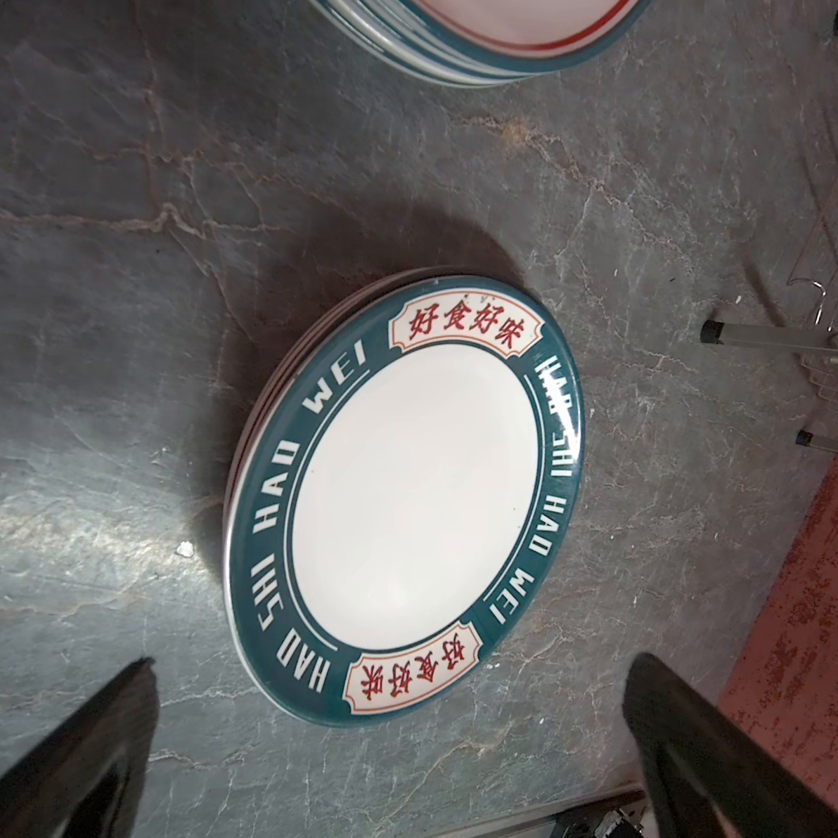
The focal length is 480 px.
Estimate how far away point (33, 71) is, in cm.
12.2
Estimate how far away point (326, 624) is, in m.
0.196
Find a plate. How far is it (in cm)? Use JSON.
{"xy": [404, 488], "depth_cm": 21.8}
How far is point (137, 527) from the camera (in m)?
0.167
